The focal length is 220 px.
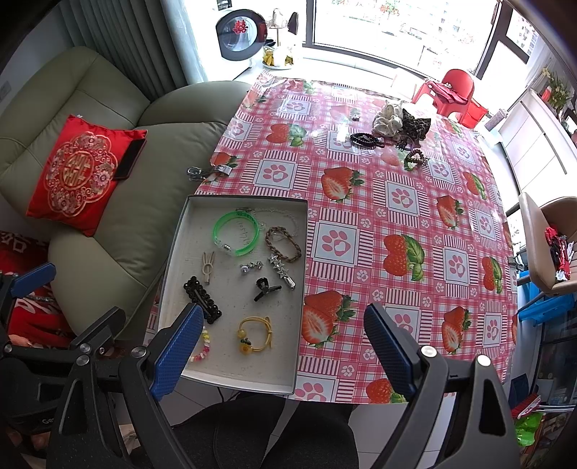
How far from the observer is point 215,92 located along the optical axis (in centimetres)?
60.7

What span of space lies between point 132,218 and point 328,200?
1.629 feet

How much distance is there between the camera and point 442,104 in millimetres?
1074

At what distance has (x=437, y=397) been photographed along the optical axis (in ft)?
0.152

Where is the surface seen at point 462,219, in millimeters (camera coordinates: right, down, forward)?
(392, -59, 364)

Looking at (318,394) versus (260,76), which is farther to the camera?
(260,76)

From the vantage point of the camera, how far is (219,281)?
0.329 meters

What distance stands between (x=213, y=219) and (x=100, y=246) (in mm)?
435

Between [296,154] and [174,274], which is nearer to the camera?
[174,274]

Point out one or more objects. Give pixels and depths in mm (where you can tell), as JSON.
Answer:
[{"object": "black bracelet", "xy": [364, 140]}, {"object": "grey tray", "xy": [303, 253], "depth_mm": 342}, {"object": "black beaded clip", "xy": [202, 299], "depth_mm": 312}, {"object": "beige chair", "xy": [541, 238]}, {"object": "table", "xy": [379, 202], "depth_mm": 380}, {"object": "green bangle", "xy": [236, 235]}]

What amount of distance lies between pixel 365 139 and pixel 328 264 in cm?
30.3

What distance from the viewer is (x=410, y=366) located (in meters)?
0.065

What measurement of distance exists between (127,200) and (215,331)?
0.483 metres

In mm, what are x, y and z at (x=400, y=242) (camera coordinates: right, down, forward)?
(207, -7, 350)

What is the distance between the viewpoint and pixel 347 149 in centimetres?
42.9

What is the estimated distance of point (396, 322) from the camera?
0.993 ft

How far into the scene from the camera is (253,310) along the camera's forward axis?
313 millimetres

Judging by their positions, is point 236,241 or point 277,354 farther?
point 236,241
